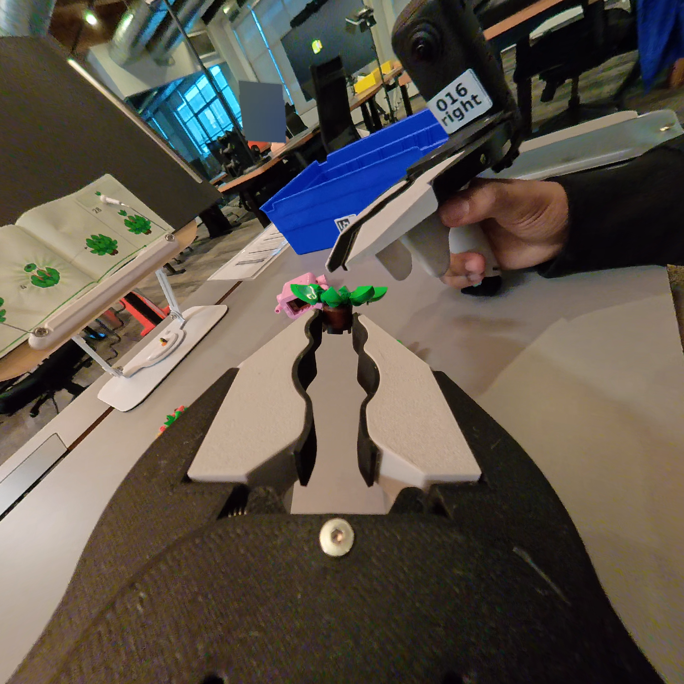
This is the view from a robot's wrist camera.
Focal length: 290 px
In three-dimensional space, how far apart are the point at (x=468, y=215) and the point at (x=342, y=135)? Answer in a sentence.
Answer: Measured in 3D, the distance from the point at (x=468, y=215) to the point at (x=342, y=135) is 2388 millimetres.
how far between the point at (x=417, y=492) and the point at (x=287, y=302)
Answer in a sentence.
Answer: The distance of the point at (x=417, y=492) from the point at (x=287, y=302) is about 329 millimetres.
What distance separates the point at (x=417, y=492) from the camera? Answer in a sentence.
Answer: The camera depth at the point at (x=417, y=492) is 61 millimetres.
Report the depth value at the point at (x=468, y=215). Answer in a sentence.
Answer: The point at (x=468, y=215) appears at a camera distance of 182 millimetres.
